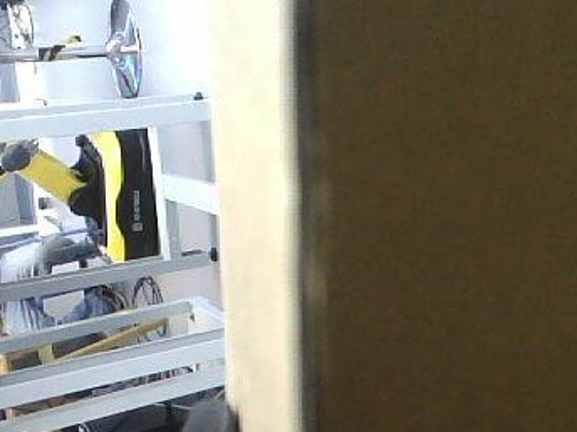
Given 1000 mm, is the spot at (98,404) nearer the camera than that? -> no
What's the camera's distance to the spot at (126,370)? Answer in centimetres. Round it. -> approximately 200 cm
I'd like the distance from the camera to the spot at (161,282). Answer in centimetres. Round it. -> approximately 371 cm
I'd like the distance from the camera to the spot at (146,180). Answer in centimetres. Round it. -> approximately 342 cm
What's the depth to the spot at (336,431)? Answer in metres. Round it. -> approximately 0.15 m
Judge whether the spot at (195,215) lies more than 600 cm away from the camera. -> no
